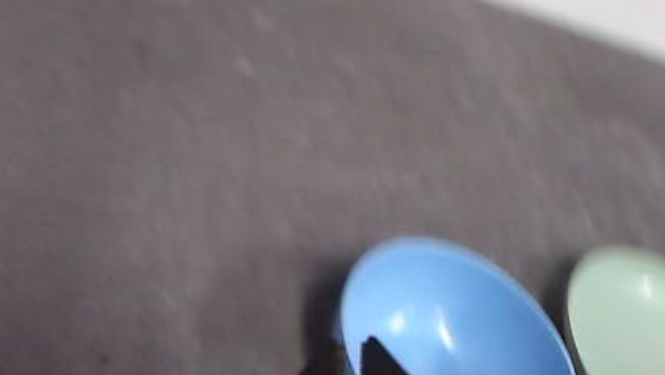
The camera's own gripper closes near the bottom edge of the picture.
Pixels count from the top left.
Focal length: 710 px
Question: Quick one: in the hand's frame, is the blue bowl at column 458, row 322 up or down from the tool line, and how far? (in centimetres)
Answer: Shift 15cm down.

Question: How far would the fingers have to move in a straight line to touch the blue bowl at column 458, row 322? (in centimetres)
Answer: About 30cm straight-line.

